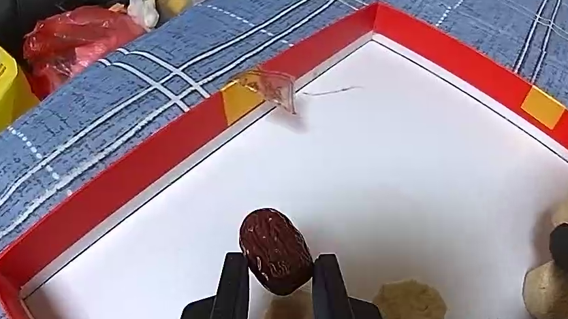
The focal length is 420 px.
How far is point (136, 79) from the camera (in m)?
0.215
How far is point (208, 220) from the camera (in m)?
0.174
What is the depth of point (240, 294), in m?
0.101
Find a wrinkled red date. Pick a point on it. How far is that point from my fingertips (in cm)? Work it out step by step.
Where the fingertips would meet: pixel (271, 270), depth ≈ 13.1 cm
Wrinkled red date: pixel (278, 256), depth ≈ 11.9 cm
Forward = object depth - fingertip depth = 11.9 - 13.1 = -1.2 cm
Right of the fingertips ≈ 0.2 cm
Down from the fingertips ≈ -0.7 cm
Total distance = √(forward² + right² + down²) = √((-1.2)² + 0.2² + (-0.7)²) = 1.4 cm
